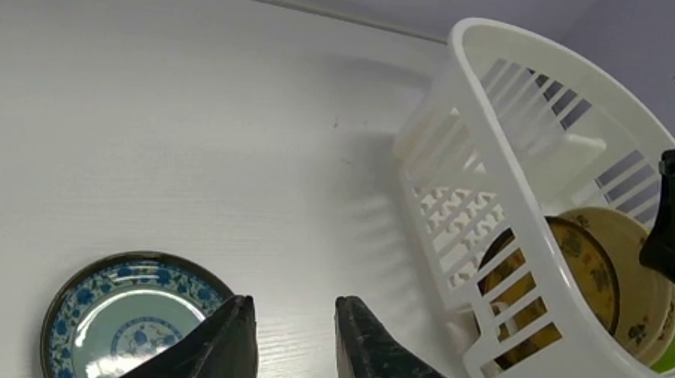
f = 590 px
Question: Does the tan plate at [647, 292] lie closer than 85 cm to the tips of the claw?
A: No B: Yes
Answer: B

